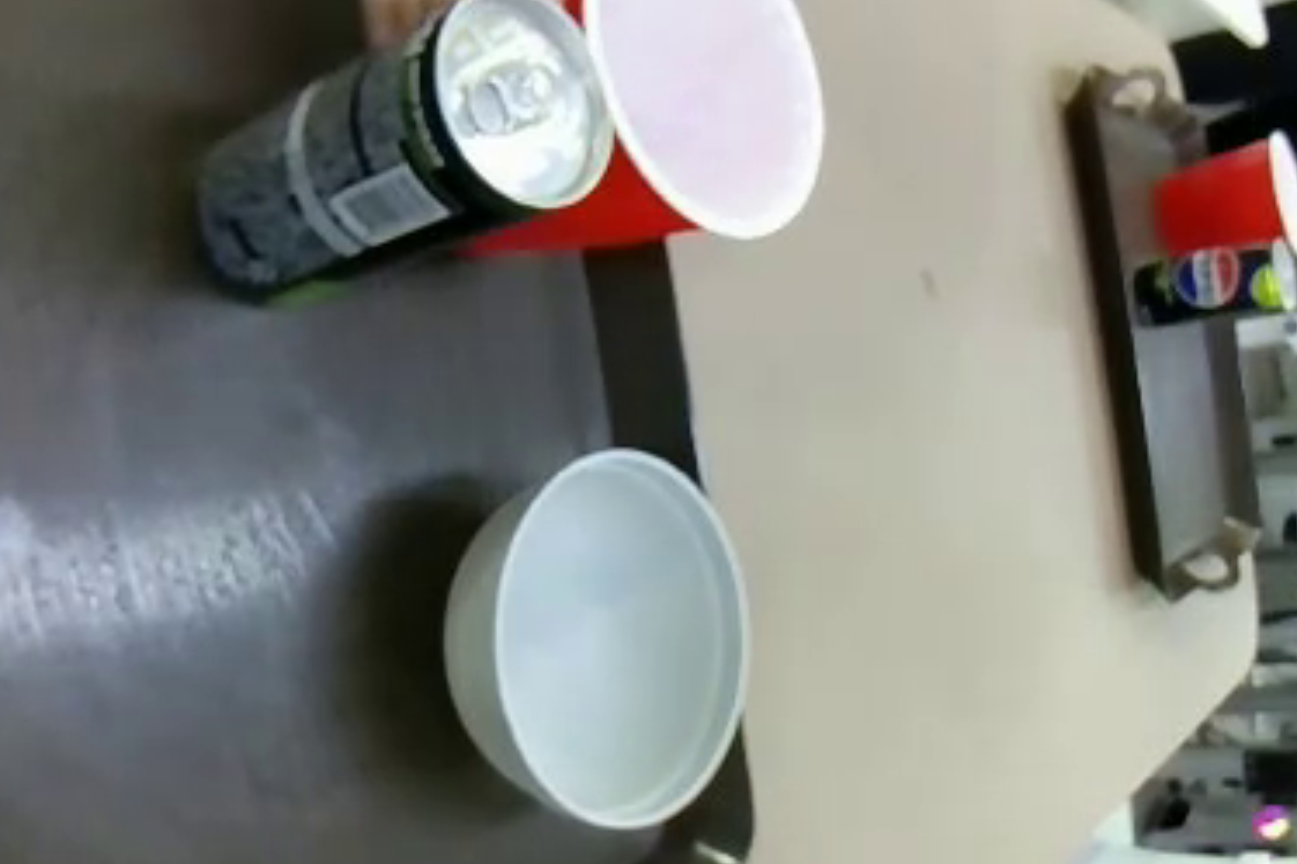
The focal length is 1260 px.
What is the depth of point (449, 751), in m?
0.403
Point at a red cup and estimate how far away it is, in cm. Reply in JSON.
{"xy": [1239, 202], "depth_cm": 84.5}
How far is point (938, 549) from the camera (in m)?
0.656
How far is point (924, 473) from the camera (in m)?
0.656
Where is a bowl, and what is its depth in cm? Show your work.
Pixel: (594, 629)
Opposite edges: (596, 456), (596, 824)
Span in pixels = 824 − 456 = 368 px
Actual span ≈ 11.8 cm
Distance = focal length × actual span / span in pixels = 1260 × 11.8 / 368 = 40.4 cm
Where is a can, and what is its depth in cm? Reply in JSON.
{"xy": [462, 133], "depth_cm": 25.8}
